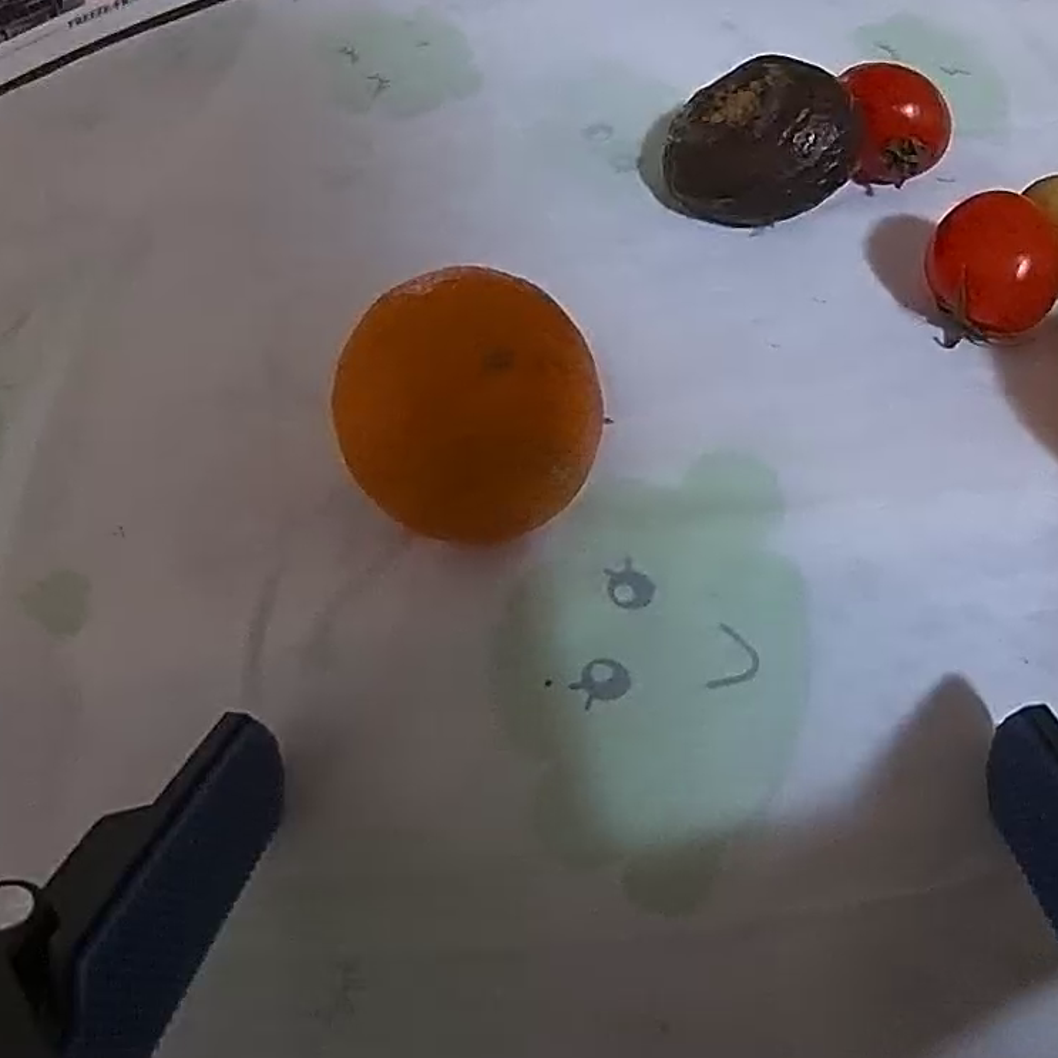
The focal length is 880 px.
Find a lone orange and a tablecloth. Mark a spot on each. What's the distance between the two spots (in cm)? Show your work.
Lone orange: at (467, 403), depth ≈ 11.3 cm
Tablecloth: at (215, 215), depth ≈ 18.9 cm
Gap across the image ≈ 9.5 cm
Depth gap = 18.9 - 11.3 = 7.6 cm
Straight-line distance = √(gap across the image² + depth gap²) = √(9.5² + 7.6²) = 12.2 cm
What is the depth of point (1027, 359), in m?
0.157
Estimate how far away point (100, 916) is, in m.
0.063
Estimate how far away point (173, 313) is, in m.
0.168
